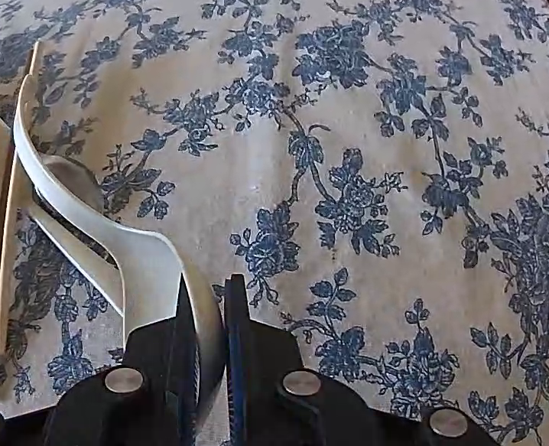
The spot at (308,160) is at a depth of 0.235 m.
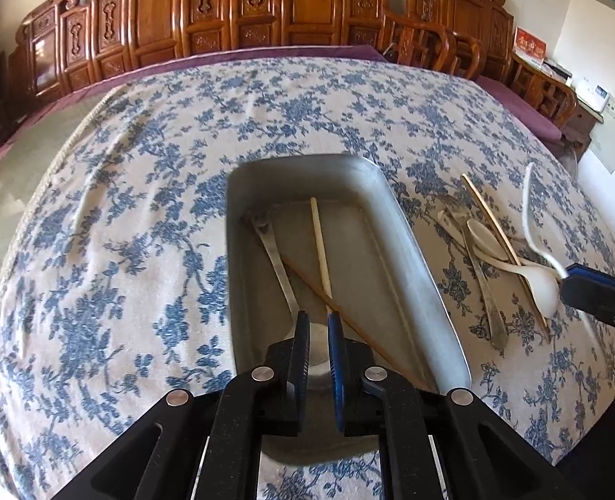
The spot at (283,170) is at a depth of 0.225 m.
